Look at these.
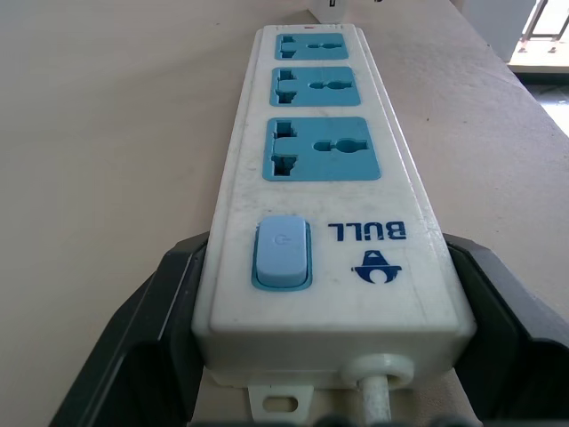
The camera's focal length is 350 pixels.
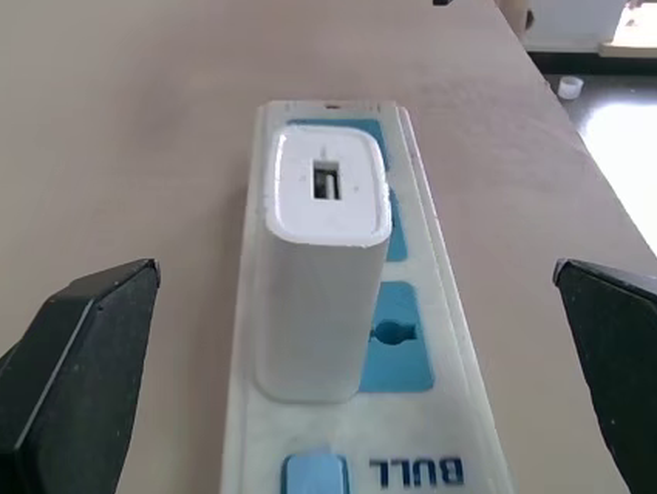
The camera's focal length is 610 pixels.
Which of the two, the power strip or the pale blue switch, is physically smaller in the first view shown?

pale blue switch

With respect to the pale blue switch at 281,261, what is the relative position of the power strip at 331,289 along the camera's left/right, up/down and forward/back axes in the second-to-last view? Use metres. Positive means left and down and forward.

-0.010, 0.006, -0.001

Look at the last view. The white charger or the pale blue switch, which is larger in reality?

white charger

